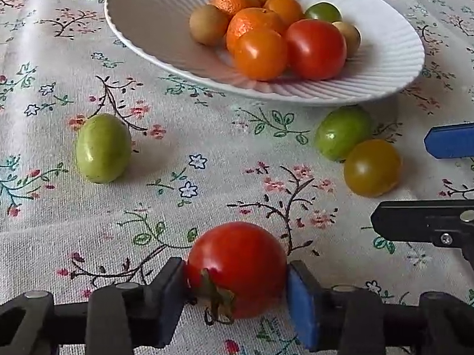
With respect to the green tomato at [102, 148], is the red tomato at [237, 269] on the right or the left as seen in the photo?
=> right
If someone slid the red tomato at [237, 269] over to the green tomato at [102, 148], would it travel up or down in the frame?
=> up
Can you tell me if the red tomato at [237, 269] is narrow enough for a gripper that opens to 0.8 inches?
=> nope
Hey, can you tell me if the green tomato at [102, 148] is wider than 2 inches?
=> nope
